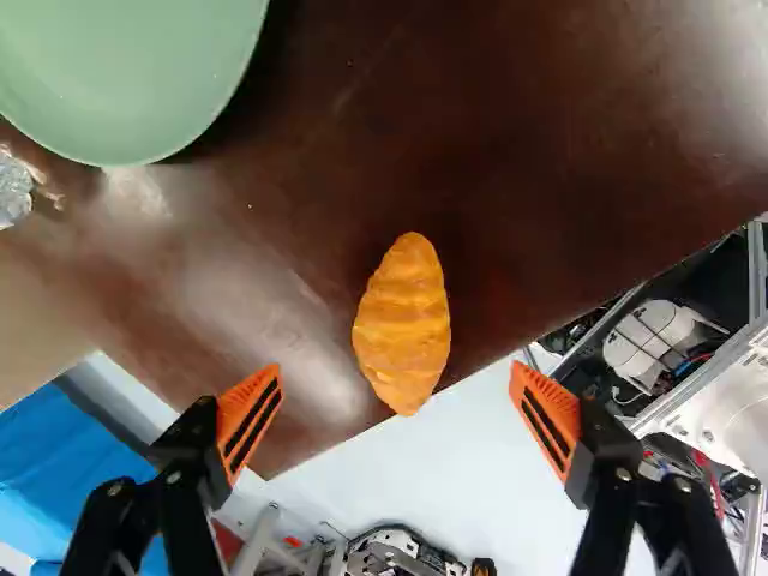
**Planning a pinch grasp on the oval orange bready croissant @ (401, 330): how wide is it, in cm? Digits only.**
6.1

